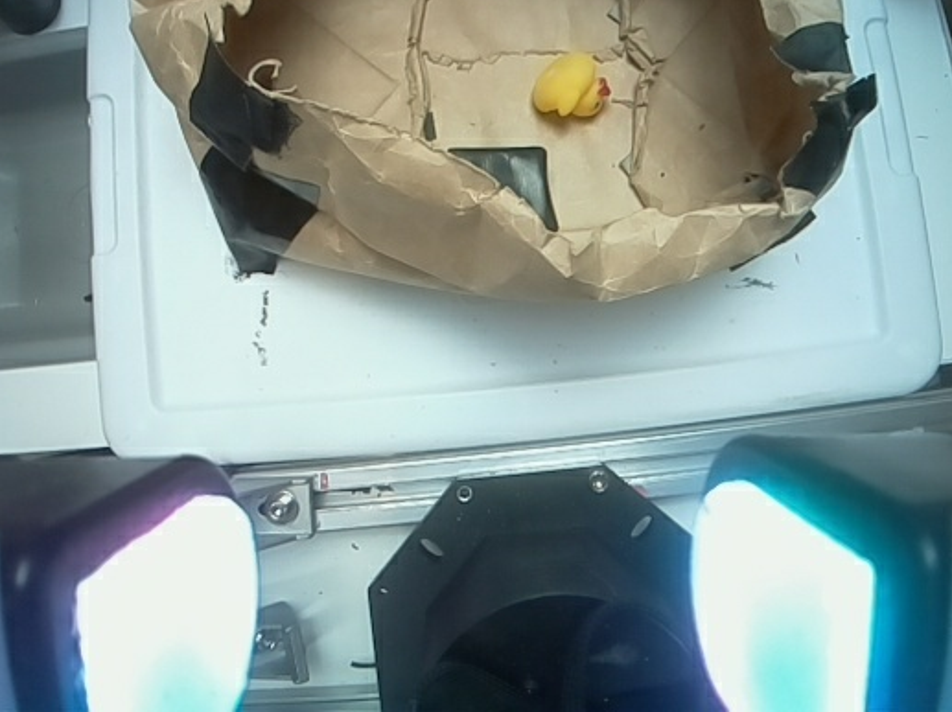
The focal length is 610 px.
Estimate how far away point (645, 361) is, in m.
0.281
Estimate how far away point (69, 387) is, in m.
0.294
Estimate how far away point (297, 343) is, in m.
0.287
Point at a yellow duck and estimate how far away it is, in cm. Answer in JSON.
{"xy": [569, 87], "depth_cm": 27.6}
